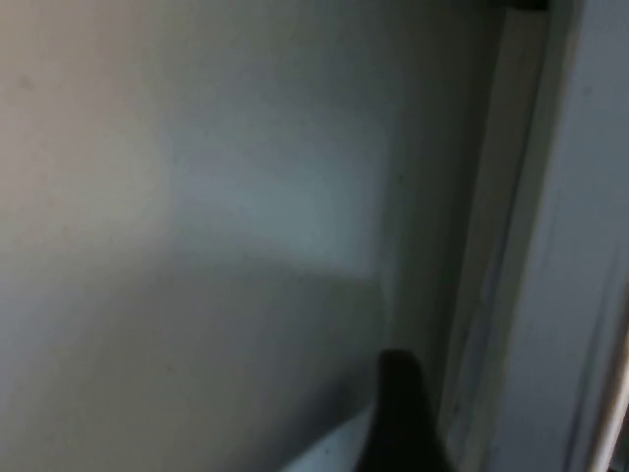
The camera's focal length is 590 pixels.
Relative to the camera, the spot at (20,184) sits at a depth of 0.06 meters.
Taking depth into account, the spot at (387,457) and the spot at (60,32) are 0.06 meters apart.
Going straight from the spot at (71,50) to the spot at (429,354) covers 0.11 meters.
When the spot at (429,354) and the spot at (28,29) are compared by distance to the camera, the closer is the spot at (28,29).
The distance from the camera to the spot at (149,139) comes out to 0.08 meters.
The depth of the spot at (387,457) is 0.08 meters.
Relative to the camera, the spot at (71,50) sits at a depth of 0.07 meters.
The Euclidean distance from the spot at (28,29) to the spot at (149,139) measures 0.02 meters.
